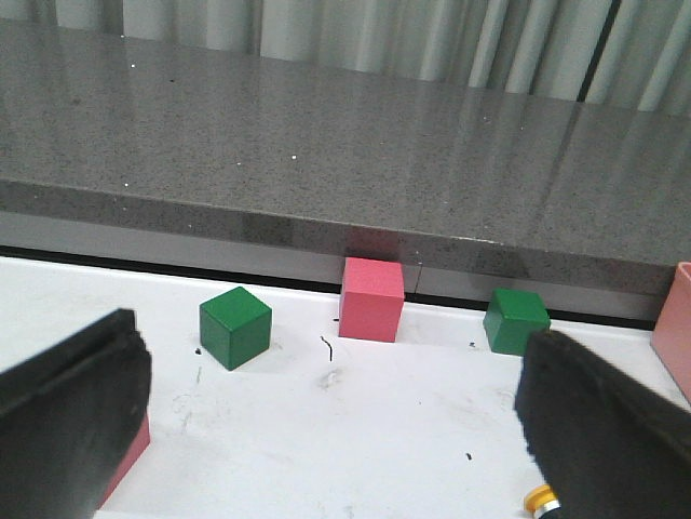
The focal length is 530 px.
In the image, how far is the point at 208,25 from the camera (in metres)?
1.068

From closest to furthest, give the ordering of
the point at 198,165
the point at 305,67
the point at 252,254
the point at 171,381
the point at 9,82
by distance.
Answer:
the point at 171,381 < the point at 252,254 < the point at 198,165 < the point at 9,82 < the point at 305,67

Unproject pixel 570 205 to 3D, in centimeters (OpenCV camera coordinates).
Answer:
(27.8, -3.7, 66.1)

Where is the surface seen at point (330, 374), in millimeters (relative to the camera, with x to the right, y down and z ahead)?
(-15, 131, 498)

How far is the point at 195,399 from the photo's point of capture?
1.496ft

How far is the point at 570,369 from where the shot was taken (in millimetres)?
86

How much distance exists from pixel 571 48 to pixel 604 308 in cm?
67.3

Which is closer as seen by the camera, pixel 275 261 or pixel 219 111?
pixel 275 261

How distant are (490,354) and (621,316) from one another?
179 mm

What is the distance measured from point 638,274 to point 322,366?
35.4 centimetres

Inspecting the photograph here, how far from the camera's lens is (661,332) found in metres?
0.575

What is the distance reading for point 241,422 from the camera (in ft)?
1.449

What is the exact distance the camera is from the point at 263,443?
0.427 metres

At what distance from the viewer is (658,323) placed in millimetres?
581

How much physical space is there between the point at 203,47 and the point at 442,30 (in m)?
0.486

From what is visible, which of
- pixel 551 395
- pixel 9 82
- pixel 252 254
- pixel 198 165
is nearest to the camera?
pixel 551 395

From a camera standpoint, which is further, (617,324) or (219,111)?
(219,111)

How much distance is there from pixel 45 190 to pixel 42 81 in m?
0.339

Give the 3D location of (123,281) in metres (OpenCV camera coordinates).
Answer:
(-0.240, 0.050, 0.575)

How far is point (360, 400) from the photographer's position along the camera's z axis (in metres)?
0.477

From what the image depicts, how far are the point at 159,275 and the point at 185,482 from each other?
0.257 meters

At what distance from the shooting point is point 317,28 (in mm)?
1091

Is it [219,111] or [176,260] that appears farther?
[219,111]
